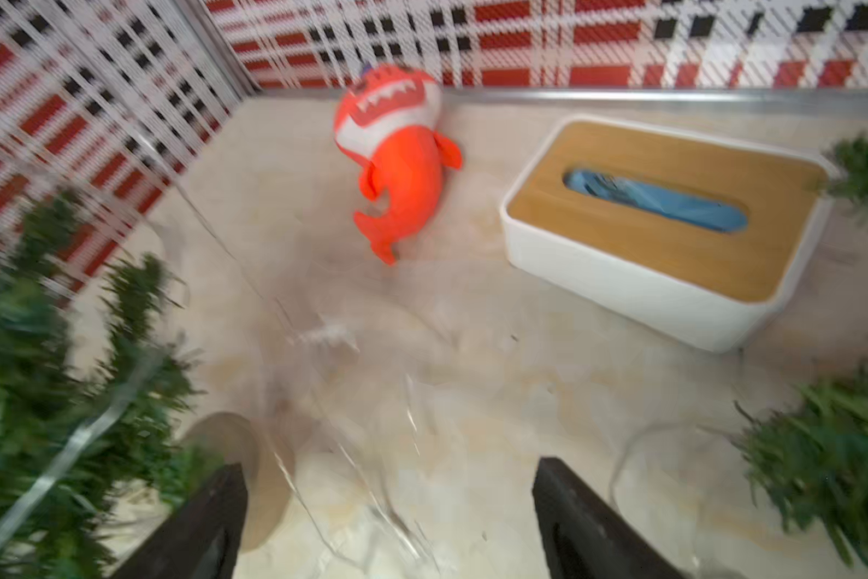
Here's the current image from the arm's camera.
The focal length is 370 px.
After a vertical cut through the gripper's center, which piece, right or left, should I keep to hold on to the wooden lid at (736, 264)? right
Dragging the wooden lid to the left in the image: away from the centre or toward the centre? toward the centre
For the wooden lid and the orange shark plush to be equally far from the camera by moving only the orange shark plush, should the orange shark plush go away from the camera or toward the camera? toward the camera
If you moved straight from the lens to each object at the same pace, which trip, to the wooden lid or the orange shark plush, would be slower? the orange shark plush
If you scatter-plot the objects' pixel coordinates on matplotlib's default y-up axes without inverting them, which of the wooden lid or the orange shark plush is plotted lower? the orange shark plush
